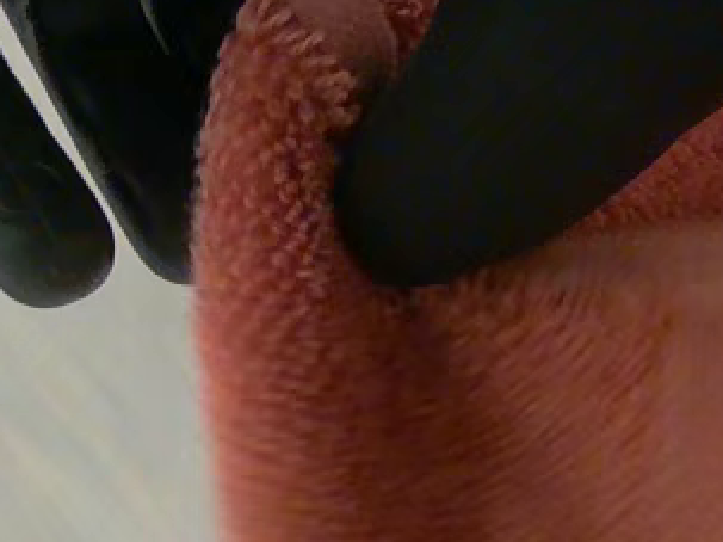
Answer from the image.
please estimate depth for the spot at pixel (34, 409)
Report lengths in cm. Round it. Tell me briefly.

The camera is separated from the spot at pixel (34, 409) by 56cm.

Range to the spot at pixel (17, 435) in cm? Round it. Tell me briefly.

The spot at pixel (17, 435) lies at roughly 55cm from the camera.

Less than 30cm from the camera: is that where the spot at pixel (192, 435) is? Answer yes or no.

No

what's the real distance the spot at pixel (17, 435) to the spot at pixel (192, 435)
Report lengths in cm. Round it. Tell me briefly.

The distance separating the spot at pixel (17, 435) and the spot at pixel (192, 435) is roughly 11cm.

Compute the depth of the spot at pixel (120, 454) in camera coordinates. Report lengths in cm. Round it. Tell me briefly.

The distance between the lens and the spot at pixel (120, 454) is 57cm.

Measure the spot at pixel (120, 454) to the spot at pixel (34, 409), straight line. Report lengths in cm. Round it. Tell me briefly.

The estimated distance from the spot at pixel (34, 409) to the spot at pixel (120, 454) is 6cm.

